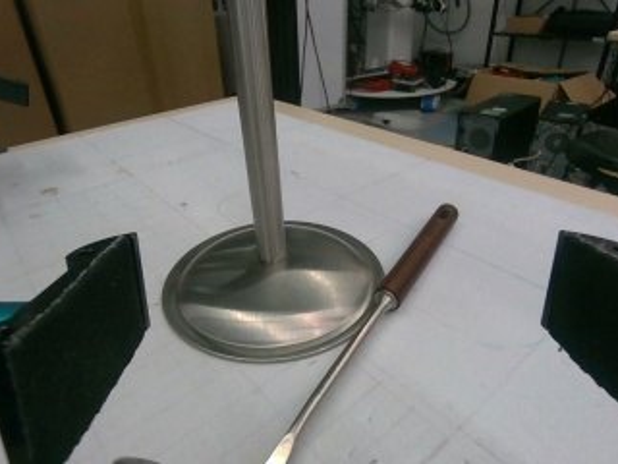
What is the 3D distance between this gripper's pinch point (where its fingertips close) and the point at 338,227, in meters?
0.227

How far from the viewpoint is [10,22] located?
1523 mm

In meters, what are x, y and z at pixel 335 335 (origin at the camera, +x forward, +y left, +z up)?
(0.239, -0.015, -0.059)

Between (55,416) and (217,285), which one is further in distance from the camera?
(217,285)

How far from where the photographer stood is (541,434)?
185 millimetres

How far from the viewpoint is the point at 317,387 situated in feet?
0.681

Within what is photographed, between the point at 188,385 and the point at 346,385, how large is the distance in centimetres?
8.0

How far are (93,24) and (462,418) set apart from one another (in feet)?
6.356

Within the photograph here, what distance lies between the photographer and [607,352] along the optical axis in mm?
75

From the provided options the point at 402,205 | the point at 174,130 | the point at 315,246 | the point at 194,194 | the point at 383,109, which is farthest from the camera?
the point at 383,109

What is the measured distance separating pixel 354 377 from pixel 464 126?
5.279 feet

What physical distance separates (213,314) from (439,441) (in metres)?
0.138

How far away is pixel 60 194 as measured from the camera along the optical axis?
16.60 inches

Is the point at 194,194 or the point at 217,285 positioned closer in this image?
the point at 217,285

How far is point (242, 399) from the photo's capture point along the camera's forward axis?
206mm

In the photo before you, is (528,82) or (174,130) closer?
(174,130)

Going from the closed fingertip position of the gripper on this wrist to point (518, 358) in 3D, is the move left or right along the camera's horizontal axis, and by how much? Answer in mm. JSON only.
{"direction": "right", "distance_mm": 104}

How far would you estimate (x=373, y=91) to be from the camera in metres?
2.837

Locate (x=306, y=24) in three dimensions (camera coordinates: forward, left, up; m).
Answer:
(2.405, 0.018, 1.195)

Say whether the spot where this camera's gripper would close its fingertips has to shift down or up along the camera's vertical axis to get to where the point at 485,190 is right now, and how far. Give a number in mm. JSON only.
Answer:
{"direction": "up", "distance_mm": 44}

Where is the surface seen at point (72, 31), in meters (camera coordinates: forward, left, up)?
(1.595, 0.919, 0.777)

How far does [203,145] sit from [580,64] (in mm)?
2959

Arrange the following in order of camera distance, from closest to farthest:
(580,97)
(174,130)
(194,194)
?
(194,194) < (174,130) < (580,97)

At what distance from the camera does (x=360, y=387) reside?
0.210 meters

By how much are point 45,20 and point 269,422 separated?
1.869 meters

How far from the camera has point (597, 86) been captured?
223.1 centimetres

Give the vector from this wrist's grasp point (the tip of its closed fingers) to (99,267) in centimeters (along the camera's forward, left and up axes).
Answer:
(-4.1, 4.2, 0.0)
